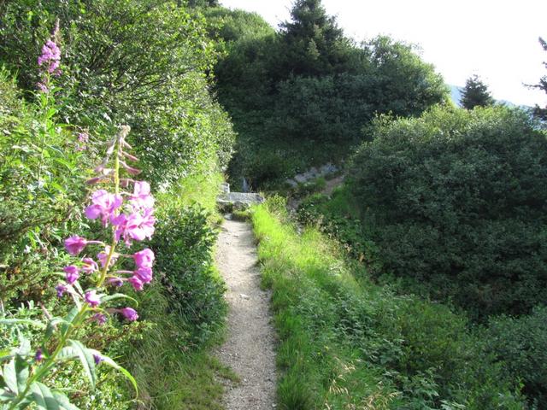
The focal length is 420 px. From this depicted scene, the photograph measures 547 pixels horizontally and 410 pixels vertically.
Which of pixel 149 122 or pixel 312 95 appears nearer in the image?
pixel 149 122

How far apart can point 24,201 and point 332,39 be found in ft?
60.1

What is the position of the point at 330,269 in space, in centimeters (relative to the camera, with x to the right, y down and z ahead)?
(97, 111, 716)

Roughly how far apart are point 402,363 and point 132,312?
14.0 ft

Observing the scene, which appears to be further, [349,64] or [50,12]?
[349,64]

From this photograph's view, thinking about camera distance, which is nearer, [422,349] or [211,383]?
[211,383]

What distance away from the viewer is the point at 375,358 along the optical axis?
16.5 ft

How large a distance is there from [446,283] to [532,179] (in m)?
3.68

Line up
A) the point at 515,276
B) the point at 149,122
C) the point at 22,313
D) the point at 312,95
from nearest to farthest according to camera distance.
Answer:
the point at 22,313 → the point at 149,122 → the point at 515,276 → the point at 312,95

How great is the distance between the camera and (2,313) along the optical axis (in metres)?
2.24

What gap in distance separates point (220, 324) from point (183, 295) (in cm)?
57

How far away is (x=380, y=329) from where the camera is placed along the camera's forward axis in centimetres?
571

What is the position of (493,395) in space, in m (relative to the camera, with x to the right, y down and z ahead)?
(2.52, 2.19, 4.78)

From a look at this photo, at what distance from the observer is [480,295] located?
352 inches

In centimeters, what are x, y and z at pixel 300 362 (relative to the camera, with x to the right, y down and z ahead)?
(27, 160, 423)

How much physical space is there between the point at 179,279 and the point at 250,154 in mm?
11776

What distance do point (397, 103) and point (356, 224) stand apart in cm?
791

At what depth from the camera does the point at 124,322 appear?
3695mm

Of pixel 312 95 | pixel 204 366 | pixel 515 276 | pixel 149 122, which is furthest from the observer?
pixel 312 95

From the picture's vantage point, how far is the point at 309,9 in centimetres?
1881

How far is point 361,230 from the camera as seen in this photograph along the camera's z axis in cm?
1100

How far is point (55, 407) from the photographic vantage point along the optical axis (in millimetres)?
1467

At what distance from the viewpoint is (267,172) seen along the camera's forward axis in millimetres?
15750
